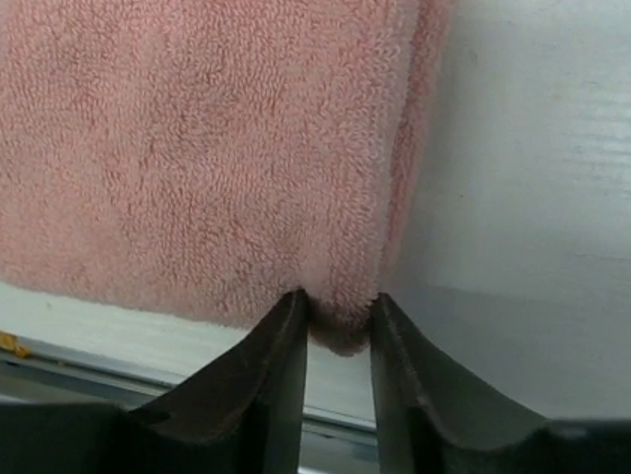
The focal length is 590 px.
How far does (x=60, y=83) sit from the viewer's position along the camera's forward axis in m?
0.15

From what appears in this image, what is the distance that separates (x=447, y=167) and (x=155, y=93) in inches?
2.87

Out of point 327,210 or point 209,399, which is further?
point 327,210

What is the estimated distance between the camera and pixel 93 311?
19.8 cm

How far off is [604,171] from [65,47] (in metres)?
0.13

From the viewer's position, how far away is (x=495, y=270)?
0.492 ft

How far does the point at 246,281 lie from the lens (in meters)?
0.15

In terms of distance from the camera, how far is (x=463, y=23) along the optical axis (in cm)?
13.1

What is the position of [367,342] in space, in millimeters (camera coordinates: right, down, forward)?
(14, 27, 152)

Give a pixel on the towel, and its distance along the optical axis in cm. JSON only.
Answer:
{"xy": [153, 63], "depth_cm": 14.0}

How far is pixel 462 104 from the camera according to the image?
13.7 cm

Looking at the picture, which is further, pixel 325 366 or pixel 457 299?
pixel 325 366

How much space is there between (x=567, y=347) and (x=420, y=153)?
6.5 cm

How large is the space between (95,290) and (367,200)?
8.7cm

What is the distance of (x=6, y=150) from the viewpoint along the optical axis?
6.36 inches

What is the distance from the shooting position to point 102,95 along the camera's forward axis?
0.15 m

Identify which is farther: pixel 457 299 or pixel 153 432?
pixel 457 299

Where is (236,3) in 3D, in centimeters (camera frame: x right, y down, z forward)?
(-1.8, -5.2, 13.1)
